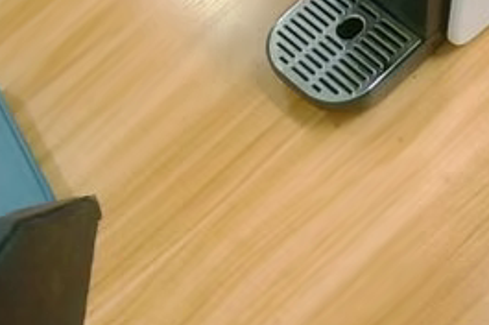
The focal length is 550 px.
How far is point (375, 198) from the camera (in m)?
0.34
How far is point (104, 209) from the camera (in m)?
0.36
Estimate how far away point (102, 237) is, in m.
0.36
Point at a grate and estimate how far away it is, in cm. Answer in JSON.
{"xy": [334, 45], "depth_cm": 34.5}
